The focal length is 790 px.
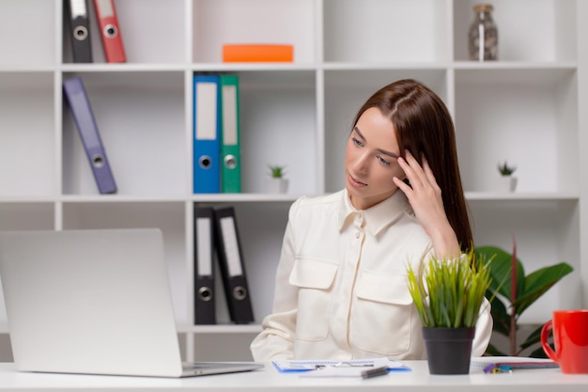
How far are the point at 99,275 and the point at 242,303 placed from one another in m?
1.62

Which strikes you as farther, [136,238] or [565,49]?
[565,49]

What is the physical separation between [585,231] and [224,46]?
1431 millimetres

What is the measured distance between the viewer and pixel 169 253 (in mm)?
3055

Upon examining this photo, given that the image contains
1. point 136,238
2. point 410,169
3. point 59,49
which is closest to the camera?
point 136,238

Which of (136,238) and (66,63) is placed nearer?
(136,238)

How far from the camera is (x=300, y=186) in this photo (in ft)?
9.98

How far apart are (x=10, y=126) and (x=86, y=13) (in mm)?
562

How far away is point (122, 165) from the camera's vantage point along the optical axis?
9.99ft

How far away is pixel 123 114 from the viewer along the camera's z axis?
3066mm

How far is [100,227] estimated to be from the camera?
3.06m

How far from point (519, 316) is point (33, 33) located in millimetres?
2129

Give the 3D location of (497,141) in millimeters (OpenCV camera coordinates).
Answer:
(787, -211, 3064)

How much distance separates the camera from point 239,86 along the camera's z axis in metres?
3.03

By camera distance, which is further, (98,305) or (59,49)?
(59,49)

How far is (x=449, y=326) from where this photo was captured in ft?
4.02

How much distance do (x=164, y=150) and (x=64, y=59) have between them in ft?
1.70

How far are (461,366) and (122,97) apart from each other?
2.16m

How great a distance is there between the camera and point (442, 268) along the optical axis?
48.8 inches

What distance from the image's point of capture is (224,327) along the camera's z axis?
2.75 metres

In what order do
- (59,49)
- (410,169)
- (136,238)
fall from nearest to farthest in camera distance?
(136,238) < (410,169) < (59,49)

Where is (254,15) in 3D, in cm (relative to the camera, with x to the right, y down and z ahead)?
(-15, -70, 306)

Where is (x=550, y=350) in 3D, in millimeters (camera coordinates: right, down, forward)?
(425, 255, 1312)
